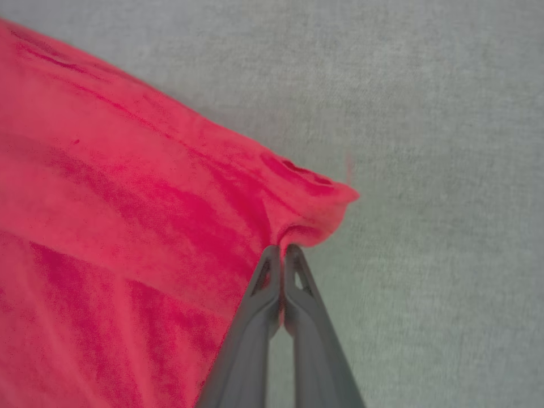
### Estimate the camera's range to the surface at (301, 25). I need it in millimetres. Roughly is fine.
150 millimetres

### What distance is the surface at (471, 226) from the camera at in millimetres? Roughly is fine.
145 millimetres

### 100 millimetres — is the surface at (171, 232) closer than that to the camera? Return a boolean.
false

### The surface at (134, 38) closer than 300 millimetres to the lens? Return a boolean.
true

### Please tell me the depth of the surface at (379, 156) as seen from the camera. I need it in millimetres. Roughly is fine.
145 millimetres

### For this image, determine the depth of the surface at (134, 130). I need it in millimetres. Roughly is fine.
141 millimetres

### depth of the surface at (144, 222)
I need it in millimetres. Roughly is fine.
142 millimetres

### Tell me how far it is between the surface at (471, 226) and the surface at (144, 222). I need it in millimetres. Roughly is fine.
170 millimetres

